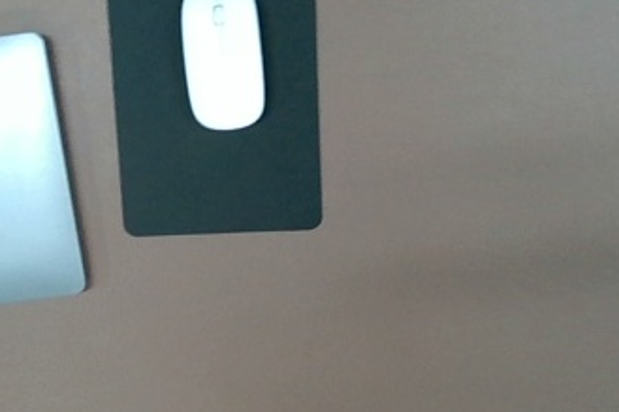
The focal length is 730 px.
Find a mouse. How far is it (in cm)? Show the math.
Location: (219, 12)
Edges: (185, 59), (260, 51)
Size in the image = √((260 - 185)² + (59 - 51)²) = 75 px
True size ≈ 5.8 cm
Distance = focal length · true size / size in the image = 730 · 5.8 / 75 = 56.5 cm
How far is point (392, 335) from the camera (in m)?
0.62
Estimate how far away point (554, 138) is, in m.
0.59
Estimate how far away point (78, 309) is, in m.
0.62
